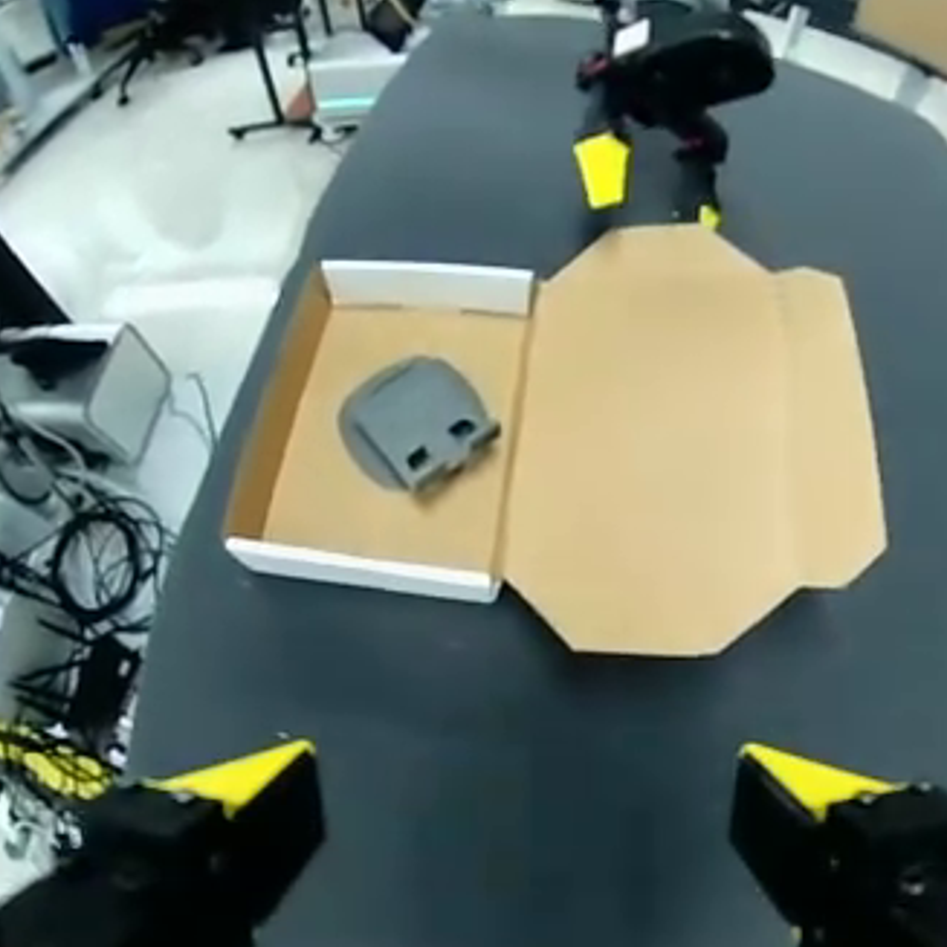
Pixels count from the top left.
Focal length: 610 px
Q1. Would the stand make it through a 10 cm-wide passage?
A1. Yep.

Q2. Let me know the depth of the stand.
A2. 34.2 cm.

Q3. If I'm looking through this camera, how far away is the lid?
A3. 29.1 cm.

